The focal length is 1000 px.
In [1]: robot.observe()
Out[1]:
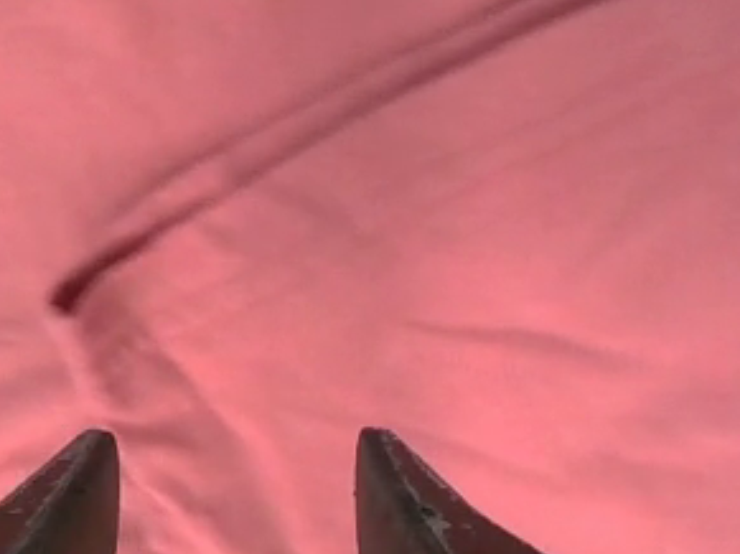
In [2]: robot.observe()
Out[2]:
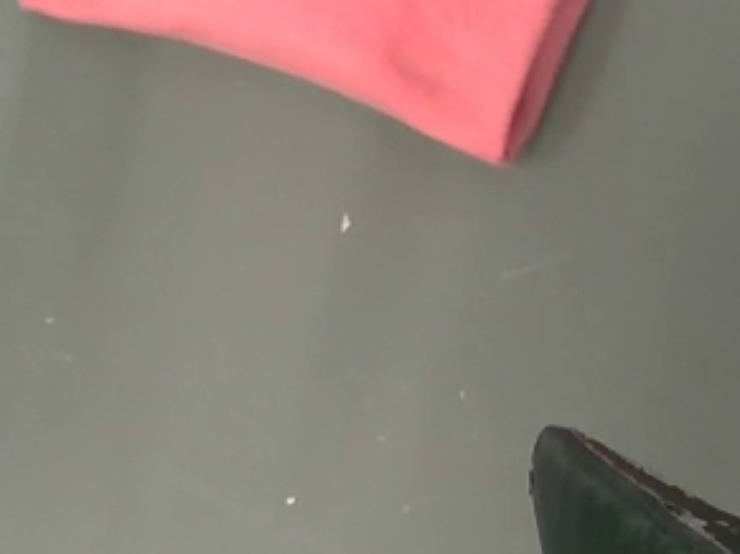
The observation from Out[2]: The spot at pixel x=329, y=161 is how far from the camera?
Approximately 39.1 cm.
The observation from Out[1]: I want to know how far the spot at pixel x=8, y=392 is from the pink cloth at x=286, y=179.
Approximately 8.3 cm.
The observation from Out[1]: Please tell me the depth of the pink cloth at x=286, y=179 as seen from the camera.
Approximately 19.6 cm.
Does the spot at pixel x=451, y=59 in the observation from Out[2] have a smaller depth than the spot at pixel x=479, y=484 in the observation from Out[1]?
No.
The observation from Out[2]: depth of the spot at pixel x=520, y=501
Approximately 33.9 cm.
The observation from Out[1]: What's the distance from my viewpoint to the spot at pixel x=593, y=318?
Approximately 19.4 cm.
